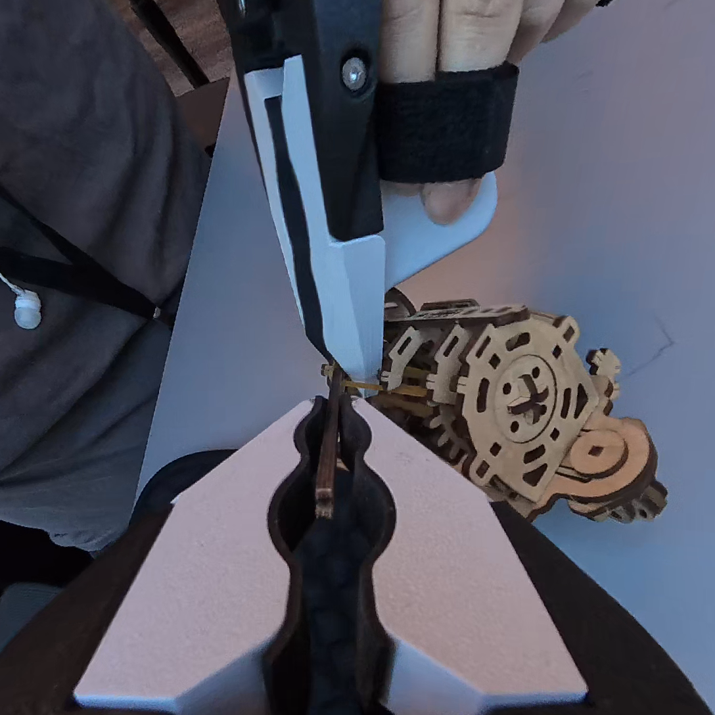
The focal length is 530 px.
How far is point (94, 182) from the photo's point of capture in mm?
321

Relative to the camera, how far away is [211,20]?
1.99 m

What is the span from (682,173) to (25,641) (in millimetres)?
280

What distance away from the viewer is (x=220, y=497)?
0.09 metres

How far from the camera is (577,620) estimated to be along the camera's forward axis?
0.07 metres

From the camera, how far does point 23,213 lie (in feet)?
0.93

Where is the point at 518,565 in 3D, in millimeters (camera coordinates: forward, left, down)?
(79, -25, 33)

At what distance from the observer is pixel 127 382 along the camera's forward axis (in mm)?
348

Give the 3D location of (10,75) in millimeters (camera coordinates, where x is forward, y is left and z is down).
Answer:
(282, 173, -134)

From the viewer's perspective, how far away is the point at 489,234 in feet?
0.90

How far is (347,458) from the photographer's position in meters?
0.12

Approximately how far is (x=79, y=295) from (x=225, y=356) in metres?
0.09

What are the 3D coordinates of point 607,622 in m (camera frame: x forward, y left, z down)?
(0.069, -0.034, 0.037)

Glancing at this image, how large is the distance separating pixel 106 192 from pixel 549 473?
0.30 meters

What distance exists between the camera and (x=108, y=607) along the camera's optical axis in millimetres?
69
